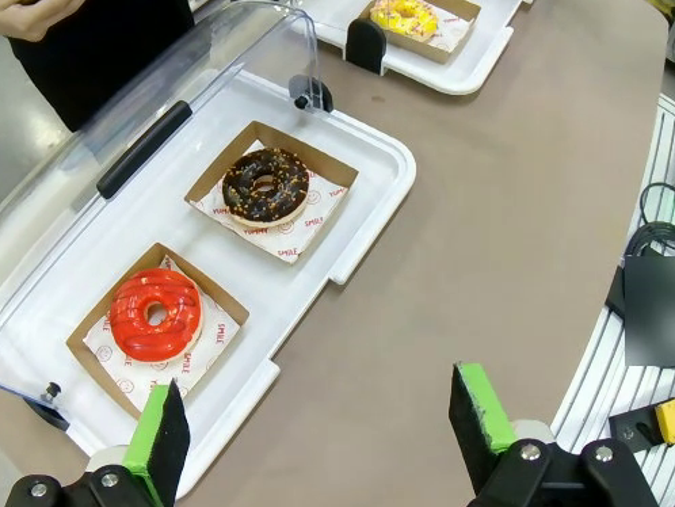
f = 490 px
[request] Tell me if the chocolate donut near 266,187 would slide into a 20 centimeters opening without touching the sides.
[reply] Yes
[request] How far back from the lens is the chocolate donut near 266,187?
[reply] About 51.6 centimeters
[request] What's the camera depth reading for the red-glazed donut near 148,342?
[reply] About 43.8 centimeters
